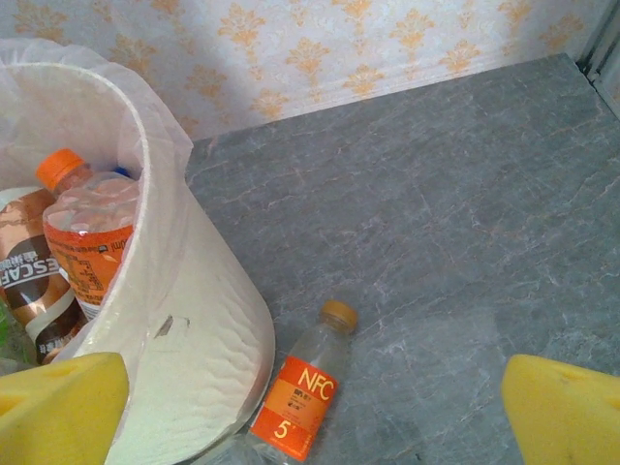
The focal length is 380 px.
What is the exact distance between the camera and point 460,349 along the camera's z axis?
396 millimetres

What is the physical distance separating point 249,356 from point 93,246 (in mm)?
191

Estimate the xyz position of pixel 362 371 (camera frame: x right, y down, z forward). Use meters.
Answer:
(0.052, 0.151, 0.402)

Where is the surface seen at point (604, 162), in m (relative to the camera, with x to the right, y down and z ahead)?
(0.362, -0.083, 0.466)

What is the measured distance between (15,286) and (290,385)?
0.235 meters

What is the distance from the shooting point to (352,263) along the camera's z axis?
462 millimetres

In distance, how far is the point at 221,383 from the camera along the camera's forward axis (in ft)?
0.928

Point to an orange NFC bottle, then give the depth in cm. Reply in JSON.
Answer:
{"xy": [302, 387], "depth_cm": 34.9}

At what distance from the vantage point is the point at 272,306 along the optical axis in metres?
0.454

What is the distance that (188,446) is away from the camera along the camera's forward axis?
0.302 m

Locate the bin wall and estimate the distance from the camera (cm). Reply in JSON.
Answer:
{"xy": [184, 321], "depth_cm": 20.8}

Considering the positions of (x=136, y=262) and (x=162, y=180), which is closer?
(x=136, y=262)

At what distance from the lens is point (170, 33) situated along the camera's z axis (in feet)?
1.489

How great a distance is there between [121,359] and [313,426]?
0.970 ft

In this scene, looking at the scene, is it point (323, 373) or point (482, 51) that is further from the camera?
point (482, 51)

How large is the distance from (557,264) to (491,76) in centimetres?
30.6

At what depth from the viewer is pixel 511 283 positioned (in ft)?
1.371

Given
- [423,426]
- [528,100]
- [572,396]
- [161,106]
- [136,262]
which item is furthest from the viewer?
[528,100]

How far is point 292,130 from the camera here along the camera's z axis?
1.905 feet
